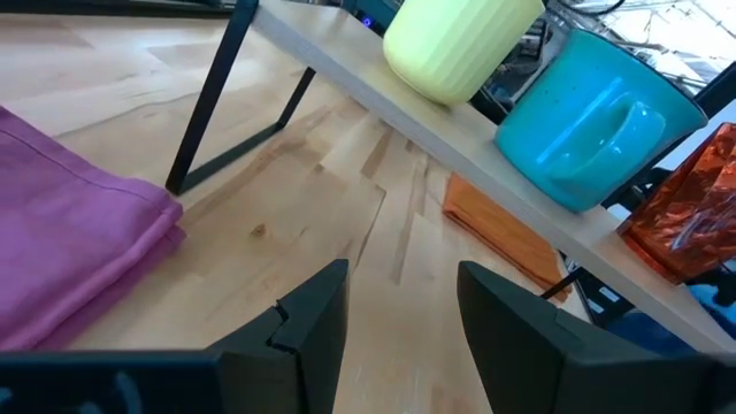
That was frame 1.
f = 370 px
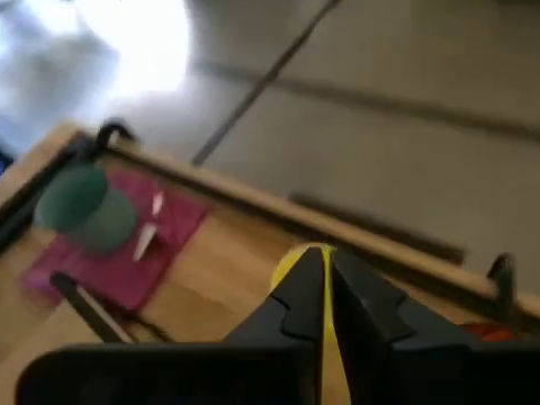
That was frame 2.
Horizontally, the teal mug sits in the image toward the left.
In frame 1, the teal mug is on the right.
